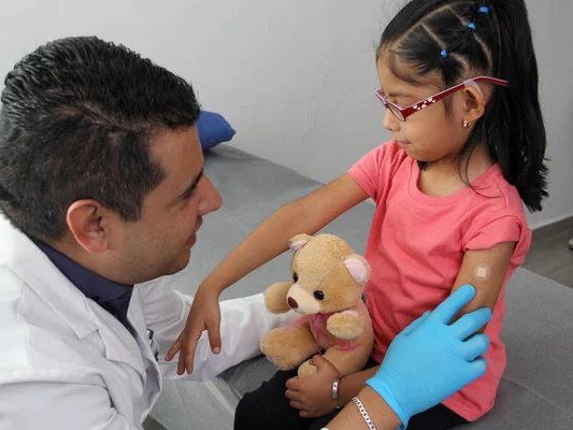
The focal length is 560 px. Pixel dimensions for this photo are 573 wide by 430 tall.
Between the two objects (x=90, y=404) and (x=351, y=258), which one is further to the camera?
(x=351, y=258)

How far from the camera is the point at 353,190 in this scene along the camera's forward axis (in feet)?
3.69

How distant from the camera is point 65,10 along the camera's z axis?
182 cm

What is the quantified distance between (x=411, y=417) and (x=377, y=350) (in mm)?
136

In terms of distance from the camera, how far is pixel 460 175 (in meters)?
0.96

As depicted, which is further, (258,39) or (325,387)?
(258,39)

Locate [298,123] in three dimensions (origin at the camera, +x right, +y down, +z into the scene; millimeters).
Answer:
(50, -390, 2356)

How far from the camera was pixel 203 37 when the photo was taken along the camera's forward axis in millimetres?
2064

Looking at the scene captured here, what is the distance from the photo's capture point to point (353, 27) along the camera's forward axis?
91.9 inches

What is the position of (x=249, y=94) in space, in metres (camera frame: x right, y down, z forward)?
(-0.15, -0.48, 2.22)

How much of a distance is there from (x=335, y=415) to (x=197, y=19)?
62.1 inches

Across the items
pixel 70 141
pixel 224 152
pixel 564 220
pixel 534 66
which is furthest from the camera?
pixel 564 220

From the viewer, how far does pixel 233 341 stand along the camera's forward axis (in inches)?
46.2

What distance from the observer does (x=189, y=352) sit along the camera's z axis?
100 cm

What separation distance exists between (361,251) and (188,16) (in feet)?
3.64

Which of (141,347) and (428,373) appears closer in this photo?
(428,373)

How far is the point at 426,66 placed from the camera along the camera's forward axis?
2.88 ft

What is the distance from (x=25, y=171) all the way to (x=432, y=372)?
0.65 m

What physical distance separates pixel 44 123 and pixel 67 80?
2.6 inches

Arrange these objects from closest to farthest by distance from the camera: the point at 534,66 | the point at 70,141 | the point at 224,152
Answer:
the point at 70,141, the point at 534,66, the point at 224,152

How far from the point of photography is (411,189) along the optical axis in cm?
101

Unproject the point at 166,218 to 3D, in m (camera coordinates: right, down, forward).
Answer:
(-0.18, 0.01, 0.84)

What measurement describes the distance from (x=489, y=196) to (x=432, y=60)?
0.78 feet
